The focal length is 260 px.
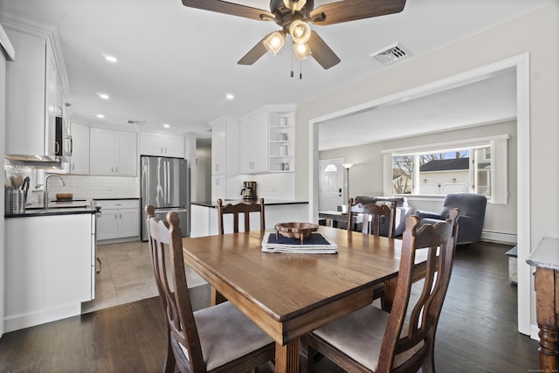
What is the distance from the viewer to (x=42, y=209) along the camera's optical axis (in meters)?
2.43

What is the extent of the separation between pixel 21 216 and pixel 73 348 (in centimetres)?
110

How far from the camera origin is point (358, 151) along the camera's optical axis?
7.86 m

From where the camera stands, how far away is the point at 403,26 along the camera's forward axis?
2.12 meters

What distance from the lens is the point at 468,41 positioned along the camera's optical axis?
2.25m

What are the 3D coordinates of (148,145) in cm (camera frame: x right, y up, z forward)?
(-283, 89, 564)

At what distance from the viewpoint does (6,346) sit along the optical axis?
5.95ft

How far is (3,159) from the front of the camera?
1.85 meters

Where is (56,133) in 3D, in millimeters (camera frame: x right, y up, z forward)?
(-2110, 504, 2463)

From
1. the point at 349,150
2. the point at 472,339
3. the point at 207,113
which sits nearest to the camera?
the point at 472,339

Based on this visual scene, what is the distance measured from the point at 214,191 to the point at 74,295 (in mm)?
3244

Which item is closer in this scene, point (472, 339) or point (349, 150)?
point (472, 339)

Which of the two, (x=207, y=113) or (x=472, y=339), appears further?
(x=207, y=113)

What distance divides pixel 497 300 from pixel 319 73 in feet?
9.77

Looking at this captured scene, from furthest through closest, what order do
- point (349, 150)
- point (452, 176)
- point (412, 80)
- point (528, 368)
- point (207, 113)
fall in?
point (349, 150)
point (452, 176)
point (207, 113)
point (412, 80)
point (528, 368)

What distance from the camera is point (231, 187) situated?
199 inches

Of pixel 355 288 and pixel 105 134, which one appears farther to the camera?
pixel 105 134

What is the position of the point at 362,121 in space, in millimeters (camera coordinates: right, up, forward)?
(1674, 1297, 5227)

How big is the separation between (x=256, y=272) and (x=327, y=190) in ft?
25.9

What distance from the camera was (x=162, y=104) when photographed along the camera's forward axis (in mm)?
4051

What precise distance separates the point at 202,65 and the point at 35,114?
1.51m

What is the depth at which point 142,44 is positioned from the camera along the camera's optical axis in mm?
2355

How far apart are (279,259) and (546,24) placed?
2521mm
